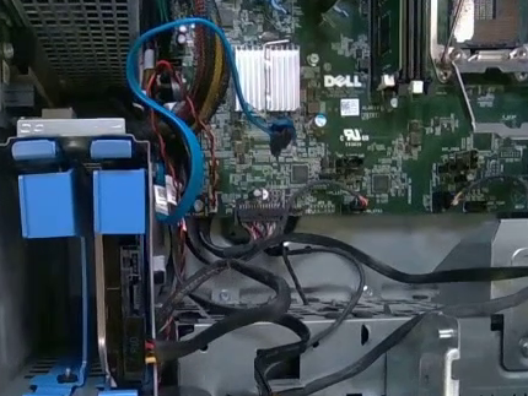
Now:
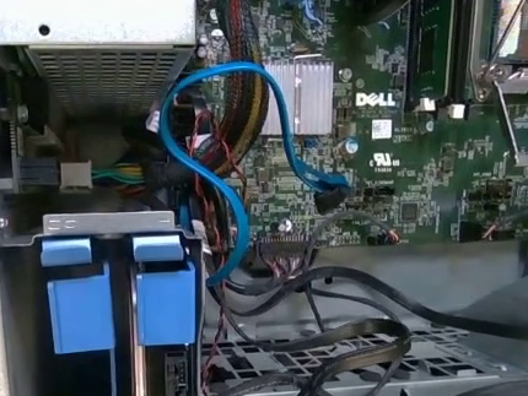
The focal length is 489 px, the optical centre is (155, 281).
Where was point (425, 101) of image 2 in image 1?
[385, 77]
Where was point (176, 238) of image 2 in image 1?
[127, 142]
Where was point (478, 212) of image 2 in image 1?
[449, 184]
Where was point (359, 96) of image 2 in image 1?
[327, 78]
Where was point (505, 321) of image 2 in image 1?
[466, 269]
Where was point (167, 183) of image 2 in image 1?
[142, 136]
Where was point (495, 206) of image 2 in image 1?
[464, 177]
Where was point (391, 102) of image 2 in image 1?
[357, 83]
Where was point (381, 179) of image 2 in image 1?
[352, 152]
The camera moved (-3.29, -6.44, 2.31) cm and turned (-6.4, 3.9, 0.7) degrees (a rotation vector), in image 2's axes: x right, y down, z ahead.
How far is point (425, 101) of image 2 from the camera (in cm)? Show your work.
Match in image 1: (385, 77)
Lens distortion: small
Without the rotation = (385, 77) rotated by (6.4, -3.9, -0.7) degrees = (354, 14)
Shift in y = 14 − 101 = -87 px
Pixels from centre = 14 − 281 = -267 px
Depth = (focal length × move down − pixels from centre × move ahead) / shift = (489 × (-6.44) − (-267) × 2.31) / (-87) = (-3149.16 − (-616.77)) / (-87) = -2532.39 / (-87) = 29.1 cm
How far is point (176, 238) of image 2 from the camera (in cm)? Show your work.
Match in image 1: (127, 142)
Lens distortion: small
Without the rotation = (127, 142) rotated by (6.4, -3.9, -0.7) degrees = (89, 80)
Shift in y = 80 − 238 = -158 px
Pixels from centre = 80 − 281 = -201 px
Depth = (focal length × move down − pixels from centre × move ahead) / shift = (489 × (-6.44) − (-201) × 2.31) / (-158) = (-3149.16 − (-464.31)) / (-158) = -2684.85 / (-158) = 17.0 cm
